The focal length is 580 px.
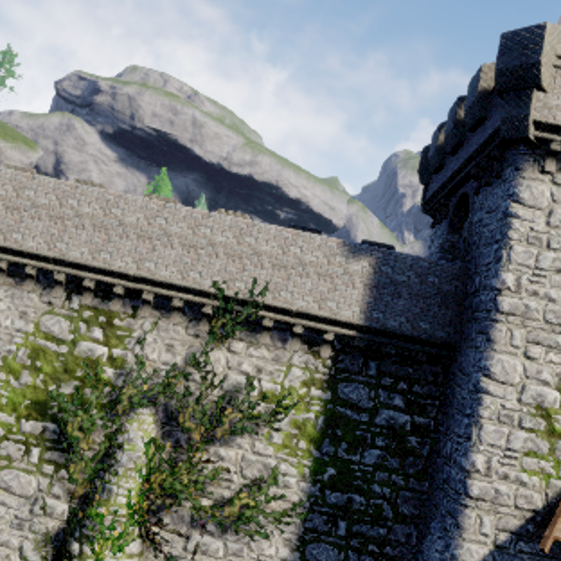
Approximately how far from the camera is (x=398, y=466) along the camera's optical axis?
724 inches

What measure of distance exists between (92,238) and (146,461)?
731cm

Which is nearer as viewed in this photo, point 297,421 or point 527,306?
point 527,306

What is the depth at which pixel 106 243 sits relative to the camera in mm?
18763

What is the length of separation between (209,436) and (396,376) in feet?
20.4

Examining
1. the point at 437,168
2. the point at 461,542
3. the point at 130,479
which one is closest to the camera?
the point at 461,542

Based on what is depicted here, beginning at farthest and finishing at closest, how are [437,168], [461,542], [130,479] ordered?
[437,168] → [130,479] → [461,542]

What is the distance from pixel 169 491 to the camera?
59.3 ft

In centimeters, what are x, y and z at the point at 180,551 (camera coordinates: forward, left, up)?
(1826, 310, -838)

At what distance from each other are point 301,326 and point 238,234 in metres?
3.60

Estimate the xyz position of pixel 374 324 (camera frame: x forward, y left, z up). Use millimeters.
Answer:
(18355, -3004, -1369)

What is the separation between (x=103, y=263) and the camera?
61.3ft

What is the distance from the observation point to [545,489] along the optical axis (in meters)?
15.4

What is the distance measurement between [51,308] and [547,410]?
15366 millimetres

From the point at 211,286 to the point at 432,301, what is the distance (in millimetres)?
7096

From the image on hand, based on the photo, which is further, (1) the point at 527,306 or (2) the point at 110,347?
(2) the point at 110,347

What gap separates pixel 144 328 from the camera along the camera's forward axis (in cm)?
1897

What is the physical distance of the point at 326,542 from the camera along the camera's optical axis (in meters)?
18.2

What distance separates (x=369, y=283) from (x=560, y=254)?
558 centimetres

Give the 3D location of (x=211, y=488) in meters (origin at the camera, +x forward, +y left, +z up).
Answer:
(18.43, 2.18, -6.51)

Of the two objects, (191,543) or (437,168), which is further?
(437,168)

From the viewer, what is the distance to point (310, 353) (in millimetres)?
18802

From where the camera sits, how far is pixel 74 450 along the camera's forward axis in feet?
60.2
